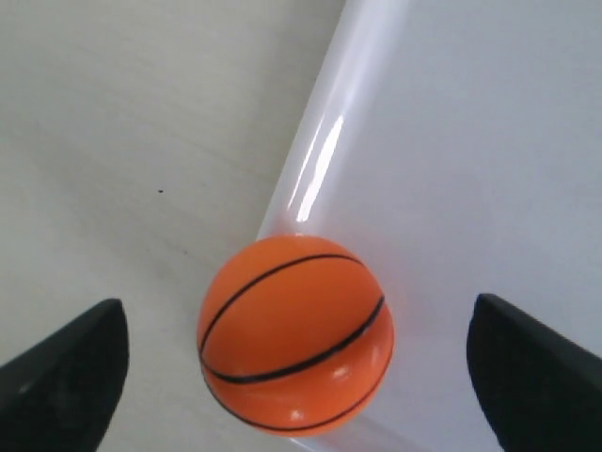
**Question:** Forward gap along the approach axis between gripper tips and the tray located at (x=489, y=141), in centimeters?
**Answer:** Roughly 4.9 centimeters ahead of the tips.

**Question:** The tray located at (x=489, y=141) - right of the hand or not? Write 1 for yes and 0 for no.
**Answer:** 1

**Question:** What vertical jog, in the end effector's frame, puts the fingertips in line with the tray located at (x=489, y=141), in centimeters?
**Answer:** For the arm to point straight at the tray located at (x=489, y=141), its up/down shift in the gripper frame is 3.9 centimeters up.

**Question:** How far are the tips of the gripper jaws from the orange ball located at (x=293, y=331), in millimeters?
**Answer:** About 4 millimeters from the orange ball located at (x=293, y=331).

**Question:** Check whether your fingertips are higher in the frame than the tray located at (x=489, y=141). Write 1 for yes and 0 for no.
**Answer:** 0.

